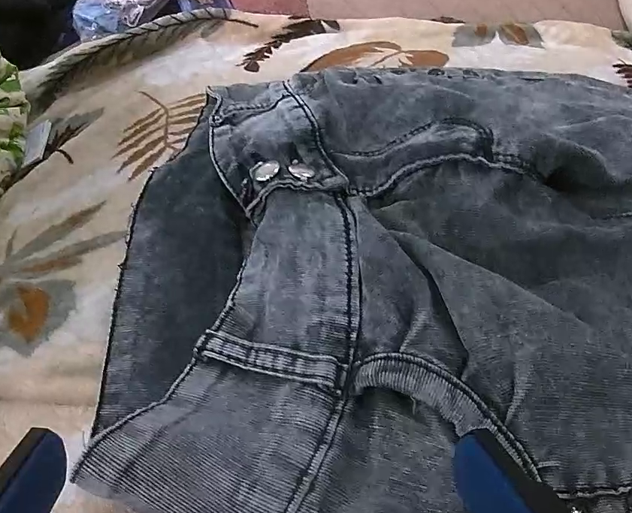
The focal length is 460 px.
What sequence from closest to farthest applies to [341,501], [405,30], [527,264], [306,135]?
[341,501], [527,264], [306,135], [405,30]

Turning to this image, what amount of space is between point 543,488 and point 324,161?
0.680 feet

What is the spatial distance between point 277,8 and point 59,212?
1.217 feet

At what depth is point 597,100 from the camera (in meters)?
0.338

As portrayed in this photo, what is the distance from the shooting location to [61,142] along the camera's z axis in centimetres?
37.2

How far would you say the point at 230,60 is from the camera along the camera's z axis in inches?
18.36

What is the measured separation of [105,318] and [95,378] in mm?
41

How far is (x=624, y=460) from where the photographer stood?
0.427 ft

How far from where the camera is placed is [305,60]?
1.448ft

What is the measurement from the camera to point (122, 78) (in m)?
0.432

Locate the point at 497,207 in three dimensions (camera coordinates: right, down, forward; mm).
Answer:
(84, -23, 200)

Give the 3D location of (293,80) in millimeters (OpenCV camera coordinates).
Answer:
(-14, -130, 323)

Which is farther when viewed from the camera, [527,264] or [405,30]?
[405,30]

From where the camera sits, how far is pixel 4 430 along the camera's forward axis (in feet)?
0.552

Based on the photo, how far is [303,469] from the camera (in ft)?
0.456

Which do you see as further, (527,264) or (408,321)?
(527,264)

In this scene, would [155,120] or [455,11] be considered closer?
[155,120]

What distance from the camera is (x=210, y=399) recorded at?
0.533ft

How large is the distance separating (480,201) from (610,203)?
105 mm

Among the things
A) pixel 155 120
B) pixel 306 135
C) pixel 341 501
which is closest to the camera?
pixel 341 501

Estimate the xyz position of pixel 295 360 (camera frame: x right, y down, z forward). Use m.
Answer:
(-0.007, 0.039, 0.171)

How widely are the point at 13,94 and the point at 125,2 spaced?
22.7 cm

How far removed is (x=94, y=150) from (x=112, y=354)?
23.5 cm
